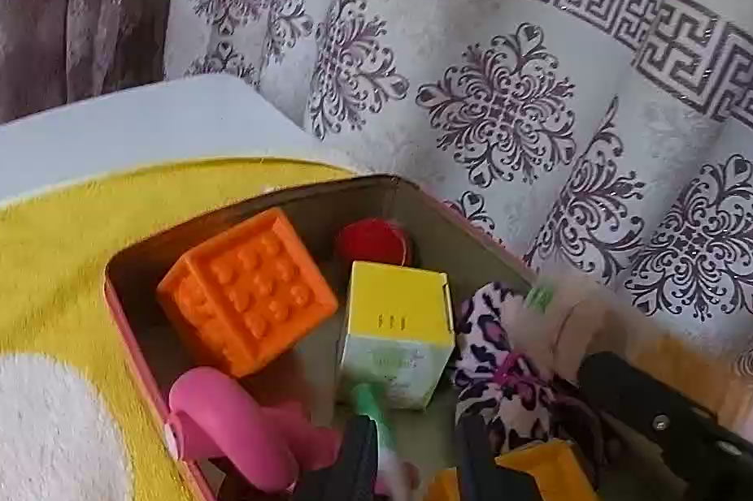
Scanning this image left to right, as in English, would you reach the pink toy before or after the centre?
Before
If a vertical crop line were drawn between the red ball and the pink toy, which side, left or right, should you keep to retain the red ball?
Right
Splitting the image down the middle, would the left piece hold less or more of the orange studded cube at (248, 291) than the right piece?
More
If this photo were rotated 180 degrees, which side of the orange studded cube at (248, 291) would the red ball be on: left or right?
Left
